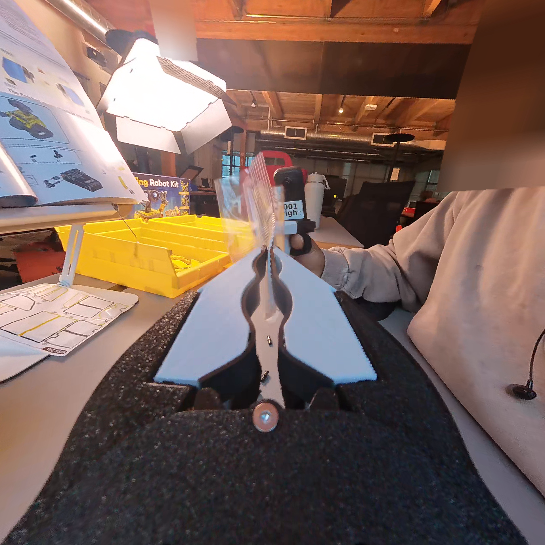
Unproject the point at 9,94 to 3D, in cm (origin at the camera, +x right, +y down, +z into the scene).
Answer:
(-30.3, -20.5, 26.3)

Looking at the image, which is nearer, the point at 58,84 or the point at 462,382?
the point at 462,382

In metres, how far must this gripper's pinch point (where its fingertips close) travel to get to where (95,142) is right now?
0.390

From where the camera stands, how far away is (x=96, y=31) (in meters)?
2.929

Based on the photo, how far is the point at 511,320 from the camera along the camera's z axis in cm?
23.8

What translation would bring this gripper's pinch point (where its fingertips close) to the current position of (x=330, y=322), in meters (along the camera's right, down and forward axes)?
(0.021, 0.033, -0.070)

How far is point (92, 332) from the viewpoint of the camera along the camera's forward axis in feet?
1.038

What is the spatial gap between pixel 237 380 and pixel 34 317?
39.8 cm

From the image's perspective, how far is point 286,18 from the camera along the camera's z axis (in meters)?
3.087

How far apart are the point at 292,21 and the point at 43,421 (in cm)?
457.7

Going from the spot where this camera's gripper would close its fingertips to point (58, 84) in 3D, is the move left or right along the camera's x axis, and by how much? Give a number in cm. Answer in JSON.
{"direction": "left", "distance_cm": 32.9}

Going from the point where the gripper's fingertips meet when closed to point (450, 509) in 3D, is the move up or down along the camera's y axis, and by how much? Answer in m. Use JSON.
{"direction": "down", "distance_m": 0.056}

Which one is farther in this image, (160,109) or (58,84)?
(160,109)

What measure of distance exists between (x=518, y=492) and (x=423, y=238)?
0.343m

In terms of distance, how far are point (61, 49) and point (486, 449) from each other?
561.8 centimetres

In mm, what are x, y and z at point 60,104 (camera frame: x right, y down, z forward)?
(-317, -251, 342)

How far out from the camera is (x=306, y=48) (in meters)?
3.422

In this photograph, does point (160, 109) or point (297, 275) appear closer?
point (297, 275)

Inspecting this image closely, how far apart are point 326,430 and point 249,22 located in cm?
468.4

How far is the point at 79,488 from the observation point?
0.139ft

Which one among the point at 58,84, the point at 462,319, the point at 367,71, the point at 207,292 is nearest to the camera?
the point at 207,292

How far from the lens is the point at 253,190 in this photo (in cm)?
14.4

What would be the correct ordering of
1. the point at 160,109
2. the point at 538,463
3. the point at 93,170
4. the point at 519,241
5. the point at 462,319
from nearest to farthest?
1. the point at 538,463
2. the point at 519,241
3. the point at 462,319
4. the point at 93,170
5. the point at 160,109

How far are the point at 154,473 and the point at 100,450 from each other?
16mm

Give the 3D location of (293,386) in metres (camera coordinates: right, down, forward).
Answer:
(0.007, 0.038, 0.075)

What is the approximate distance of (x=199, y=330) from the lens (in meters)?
0.079

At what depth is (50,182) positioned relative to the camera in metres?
0.277
